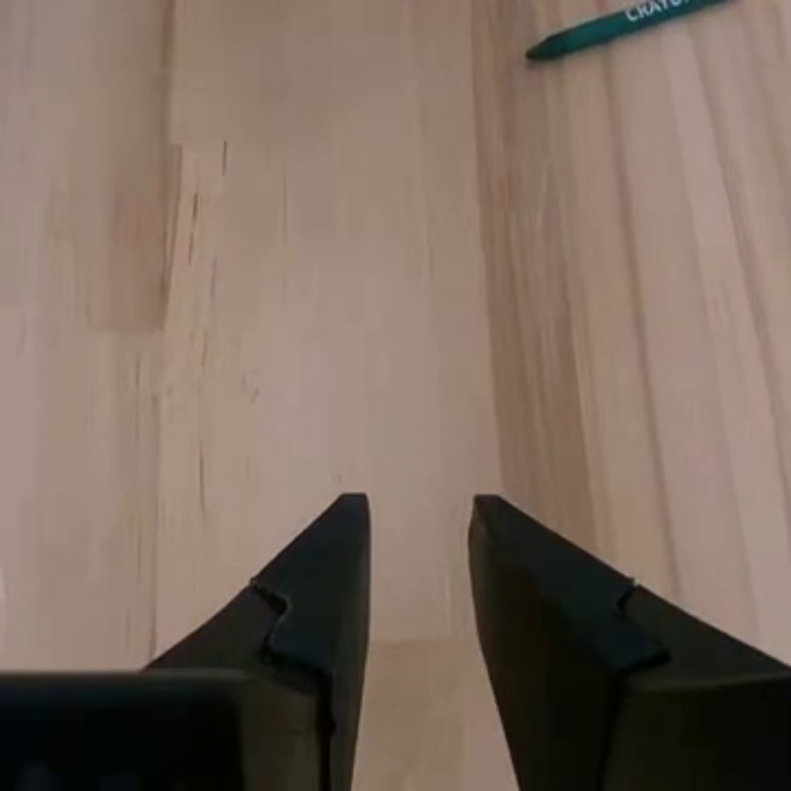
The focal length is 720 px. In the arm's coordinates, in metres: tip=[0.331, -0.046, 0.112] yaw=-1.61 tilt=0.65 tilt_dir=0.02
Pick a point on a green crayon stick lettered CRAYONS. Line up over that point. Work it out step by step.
Green crayon stick lettered CRAYONS: at (596, 36)
Spot straight below the gripper: (410, 568)
Gap right in the picture ≈ 0.073 m
Gap up in the picture ≈ 0.191 m
Picture right, in the arm's axes = (cos(yaw), sin(yaw)) = (cos(-1.61), sin(-1.61)) = (-0.039, -0.999)
Picture up, in the arm's axes = (-sin(yaw), cos(yaw)) = (0.999, -0.039)
Move = gap right * picture right + gap up * picture up = 0.073 * (-0.039, -0.999) + 0.191 * (0.999, -0.039) = (0.188, -0.080) m
Target = tip + move = (0.331, -0.046) + (0.188, -0.080) = (0.519, -0.126) m
Length of the move = sqrt(0.188^2 + (-0.080)^2) = 0.204 m
Already lined up (within 0.02 m)? 0.204 >= 0.02, so no
